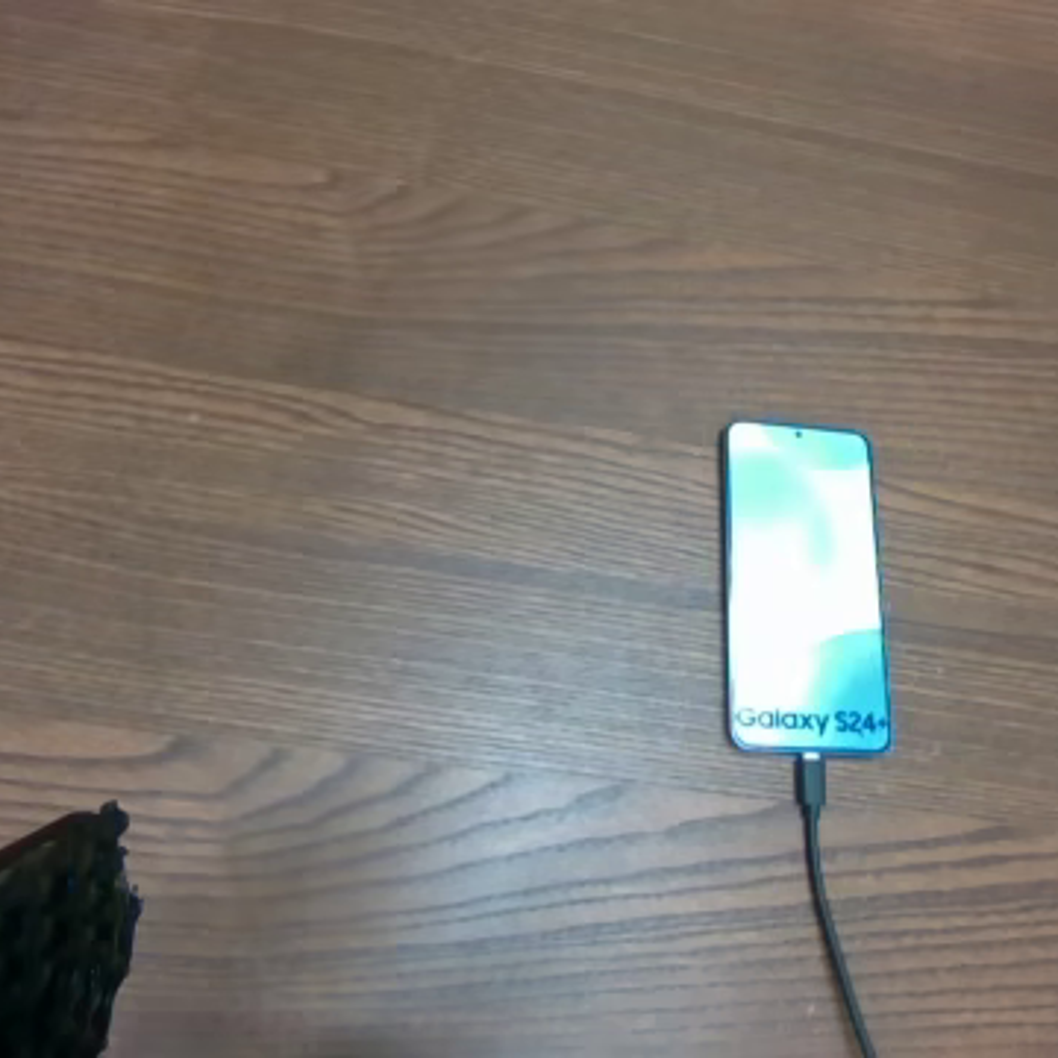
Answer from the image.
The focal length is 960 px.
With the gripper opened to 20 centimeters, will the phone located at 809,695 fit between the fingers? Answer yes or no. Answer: yes
